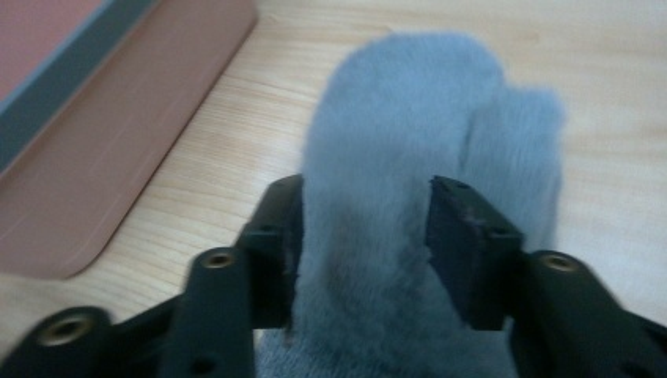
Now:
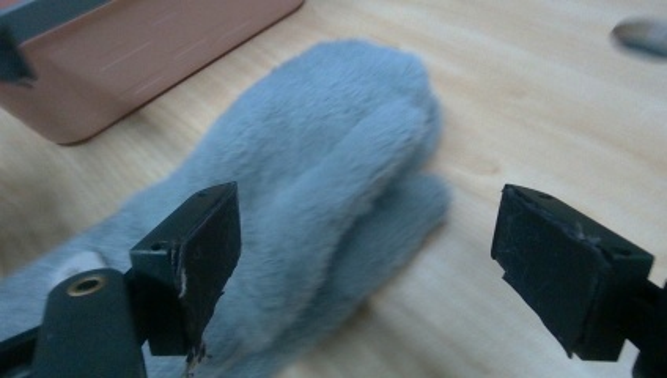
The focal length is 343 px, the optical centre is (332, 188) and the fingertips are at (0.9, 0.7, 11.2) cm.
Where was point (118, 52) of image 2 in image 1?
[103, 143]
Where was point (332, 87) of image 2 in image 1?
[421, 96]
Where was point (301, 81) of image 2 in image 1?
[382, 100]
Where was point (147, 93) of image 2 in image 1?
[142, 176]
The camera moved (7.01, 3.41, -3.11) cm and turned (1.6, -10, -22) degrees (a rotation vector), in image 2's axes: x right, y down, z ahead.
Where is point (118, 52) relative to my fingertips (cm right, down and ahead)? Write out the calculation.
Match in image 1: (103, 143)
Lens distortion: small
With the camera's turn undone = (103, 143) rotated by (-1.6, 10, 22) degrees = (209, 92)
Parallax in x = 209 - 118 = 91 px
Pixels from centre = 209 - 332 = -123 px
Depth = (focal length * move right - pixels from centre * move ahead) / parallax = (343 * 7.01 - (-123) * (-3.11)) / 91 = (2404.43 - 382.53) / 91 = 2021.9 / 91 = 22.2 cm
Right of the camera ≈ -14.0 cm
Down from the camera ≈ -8.9 cm
Offset = (right, down, depth) - fingertips = (-14.0, -8.9, 22.2) - (0.9, 0.7, 11.2) = (-14.9, -9.6, 11.0) cm
Between the fingers? no
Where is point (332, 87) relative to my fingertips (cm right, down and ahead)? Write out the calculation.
Match in image 1: (421, 96)
Lens distortion: small
With the camera's turn undone = (421, 96) rotated by (-1.6, 10, 22) degrees = (515, 154)
Parallax in x = 515 - 332 = 183 px
Pixels from centre = 515 - 332 = 183 px
Depth = (focal length * move right - pixels from centre * move ahead) / parallax = (343 * 7.01 - 183 * (-3.11)) / 183 = (2404.43 - (-569.13)) / 183 = 2973.56 / 183 = 16.2 cm
Right of the camera = (x - centre x) * depth / focal length = (332 - 332) * 16.2 / 343 = 0.0 cm
Down from the camera = (y - centre y) * depth / focal length = (87 - 188) * 16.2 / 343 = -4.8 cm
Offset = (right, down, depth) - fingertips = (0.0, -4.8, 16.2) - (0.9, 0.7, 11.2) = (-0.9, -5.5, 5.0) cm
Between the fingers? no
